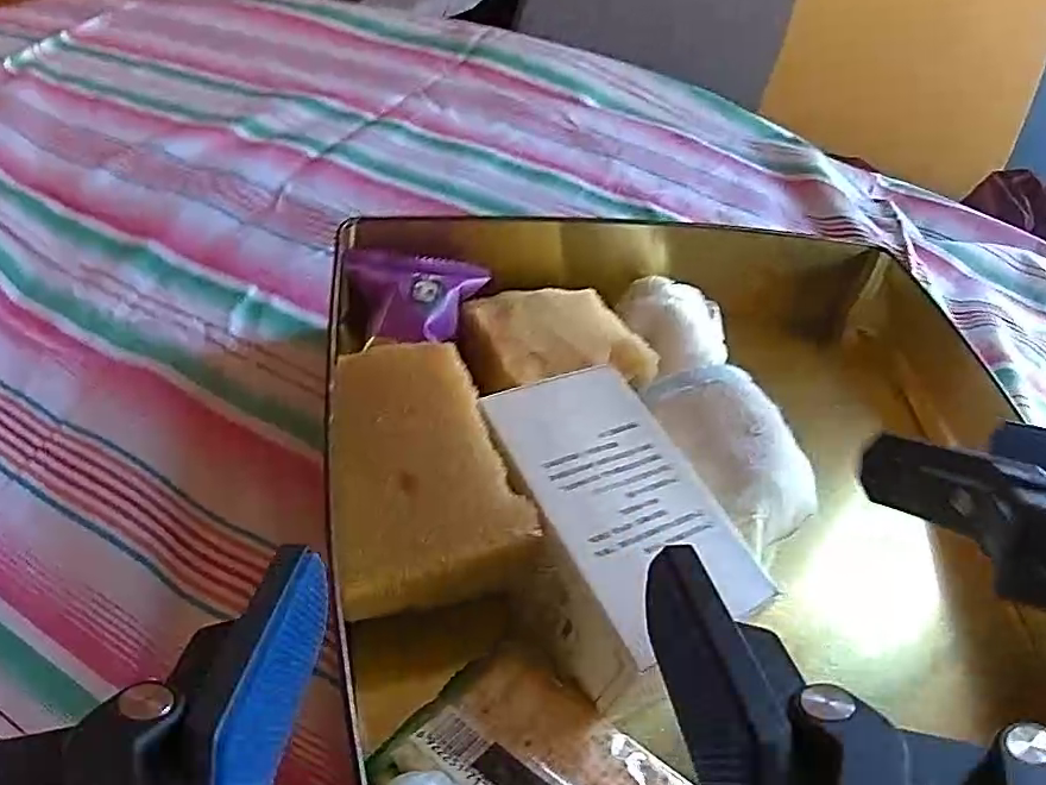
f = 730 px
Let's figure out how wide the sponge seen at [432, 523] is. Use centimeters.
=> 4.8 cm.
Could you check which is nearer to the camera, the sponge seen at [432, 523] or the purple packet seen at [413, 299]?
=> The sponge.
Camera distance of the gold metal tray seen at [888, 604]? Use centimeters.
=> 24.3 cm.
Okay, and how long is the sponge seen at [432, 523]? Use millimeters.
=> 80 mm.
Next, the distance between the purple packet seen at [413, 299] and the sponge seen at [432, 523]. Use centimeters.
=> 10.2 cm.
